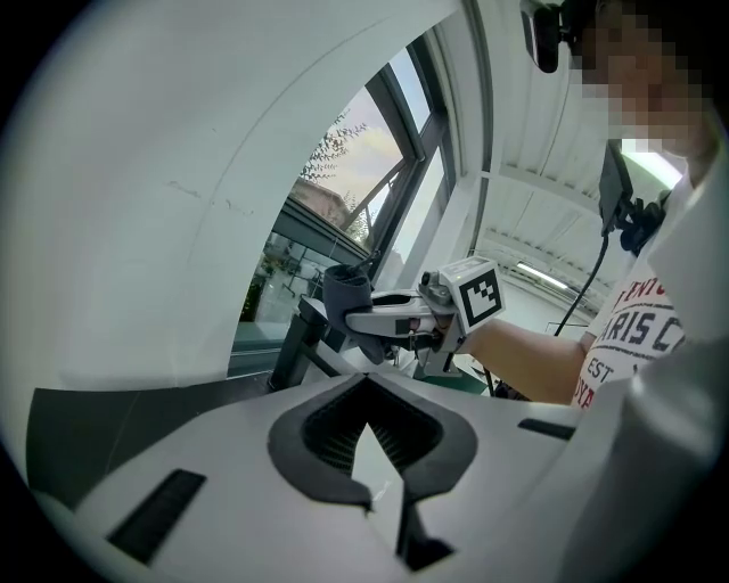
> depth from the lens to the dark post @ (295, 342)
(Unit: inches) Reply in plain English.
Roughly 10.4 inches.
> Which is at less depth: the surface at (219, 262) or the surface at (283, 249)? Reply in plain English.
The surface at (219, 262) is nearer the lens.
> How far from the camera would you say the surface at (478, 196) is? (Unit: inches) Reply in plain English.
80.0 inches.
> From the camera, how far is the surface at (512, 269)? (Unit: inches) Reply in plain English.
128.3 inches or so.
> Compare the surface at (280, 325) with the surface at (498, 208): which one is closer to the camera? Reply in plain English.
the surface at (280, 325)
